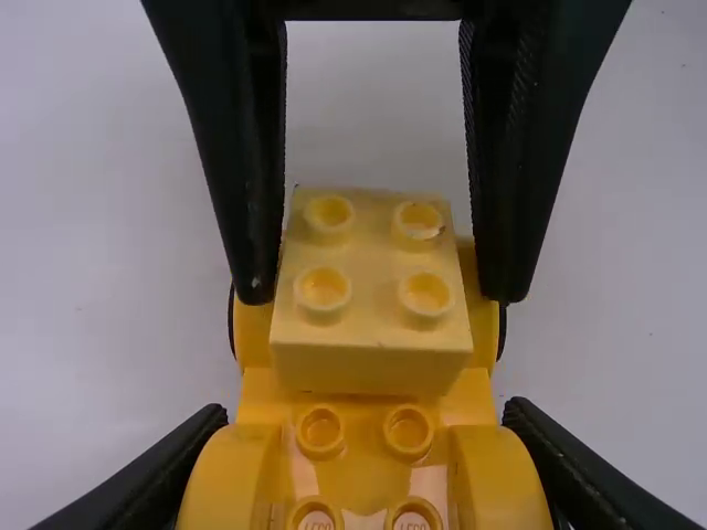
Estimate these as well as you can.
<question>How far away from the viewer does the spot at (274, 335) sit? I need it in cm.</question>
<answer>7.1cm</answer>
<question>Work out how far the spot at (664, 493) is from the camera's viewpoint. I need it in cm.</question>
<answer>9.4cm</answer>
<question>Distance from camera to the spot at (106, 179): does it exceed 40cm?</question>
<answer>no</answer>
